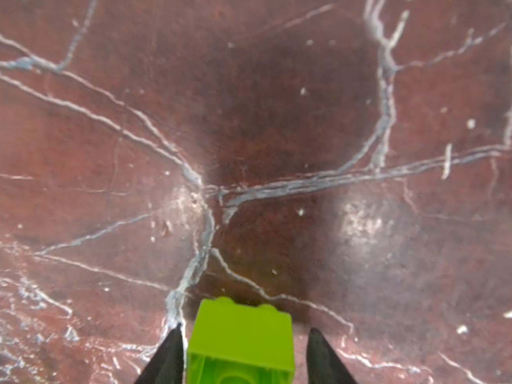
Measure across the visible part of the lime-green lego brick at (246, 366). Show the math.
Actual size ≈ 3.3 cm
Opposite edges: (187, 355), (294, 375)
Size in pixels = sqrt((294 - 187)^2 + (375 - 355)^2) = 109 px
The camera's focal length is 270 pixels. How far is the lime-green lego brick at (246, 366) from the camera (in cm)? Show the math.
Distance from the camera = focal length * actual size / size in pixels = 270 * 3.3 / 109 = 8.2 cm
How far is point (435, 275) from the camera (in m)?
0.087
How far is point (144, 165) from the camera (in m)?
0.083
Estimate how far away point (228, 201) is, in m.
0.085
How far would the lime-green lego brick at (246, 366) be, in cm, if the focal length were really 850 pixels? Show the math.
Distance from the camera = focal length * actual size / size in pixels = 850 * 3.3 / 109 = 25.7 cm
